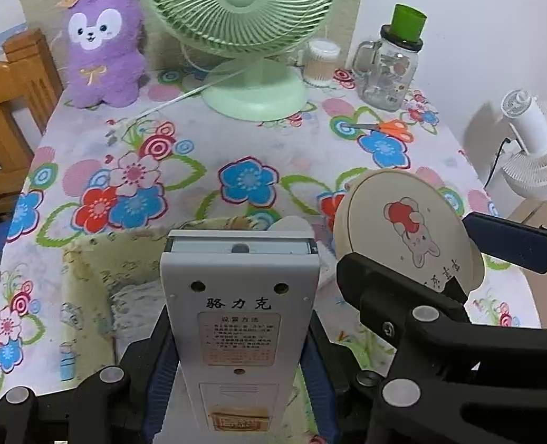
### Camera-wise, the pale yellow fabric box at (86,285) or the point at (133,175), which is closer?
the pale yellow fabric box at (86,285)

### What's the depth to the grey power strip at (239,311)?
91mm

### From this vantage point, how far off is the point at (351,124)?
491mm

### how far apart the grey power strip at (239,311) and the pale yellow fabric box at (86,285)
192mm

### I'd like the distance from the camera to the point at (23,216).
331mm

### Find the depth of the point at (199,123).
453mm

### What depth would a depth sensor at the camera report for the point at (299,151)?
441mm

